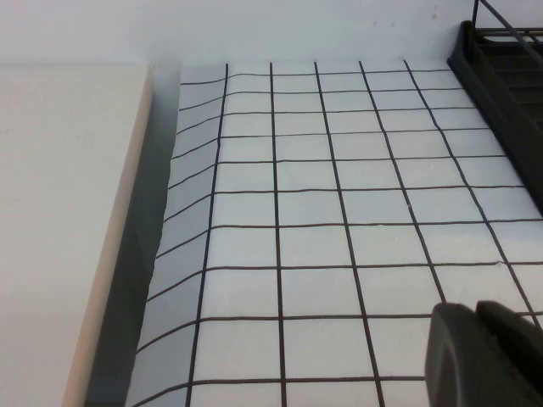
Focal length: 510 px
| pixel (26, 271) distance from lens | 0.313 metres. |
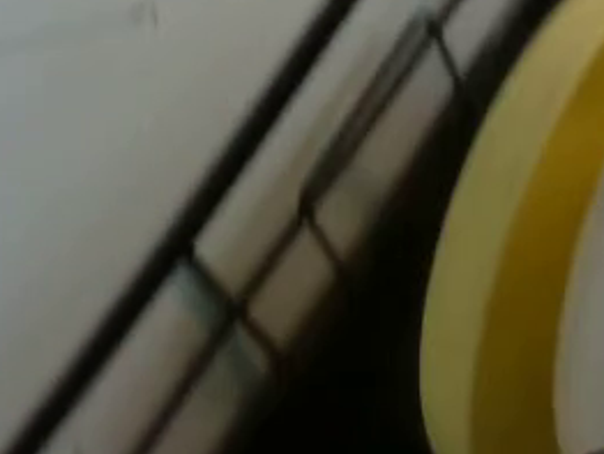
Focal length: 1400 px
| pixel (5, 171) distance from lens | 0.326 metres. |
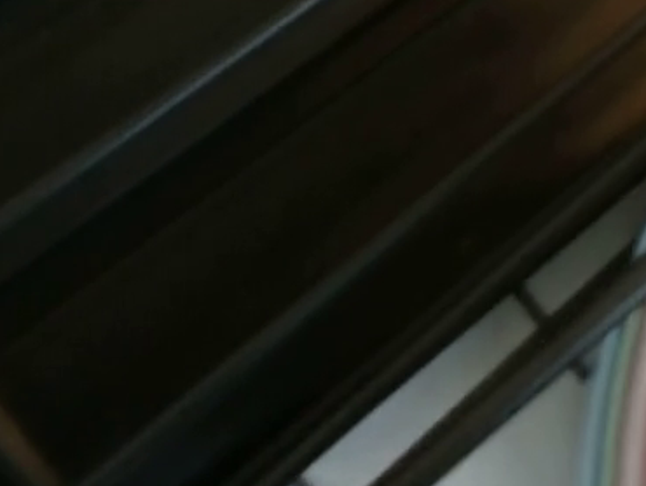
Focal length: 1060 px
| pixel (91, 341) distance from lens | 0.161 metres. |
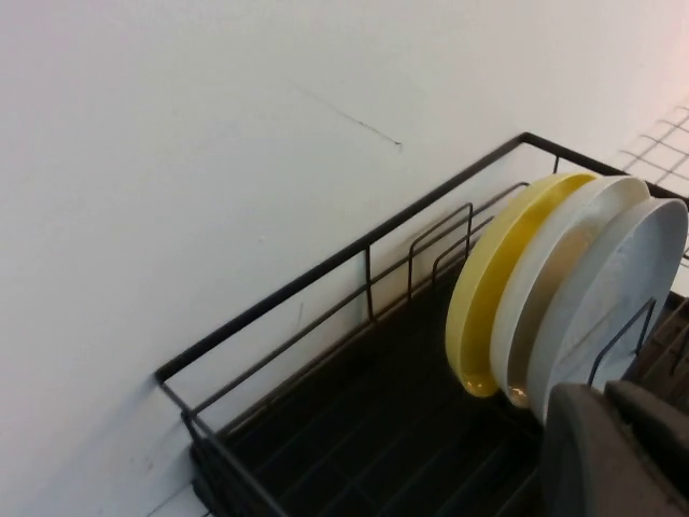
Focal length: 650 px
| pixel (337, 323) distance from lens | 0.536 metres. |
